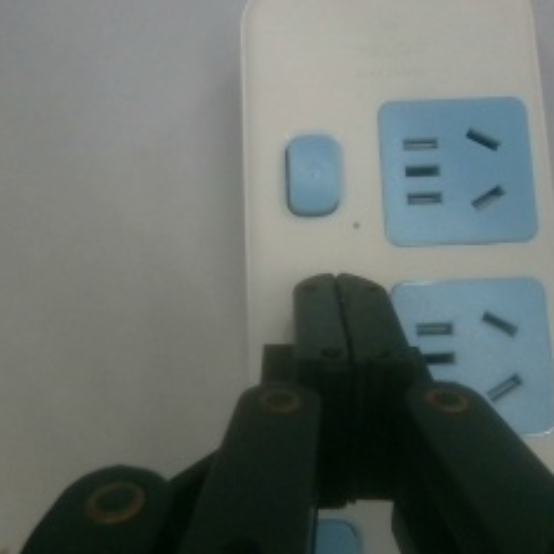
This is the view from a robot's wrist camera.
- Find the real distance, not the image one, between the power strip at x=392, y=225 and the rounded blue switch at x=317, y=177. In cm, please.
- 2.0 cm
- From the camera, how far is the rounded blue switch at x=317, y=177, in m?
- 0.116 m
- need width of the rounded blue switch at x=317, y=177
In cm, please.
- 1.2 cm
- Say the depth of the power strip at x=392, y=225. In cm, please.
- 11.5 cm
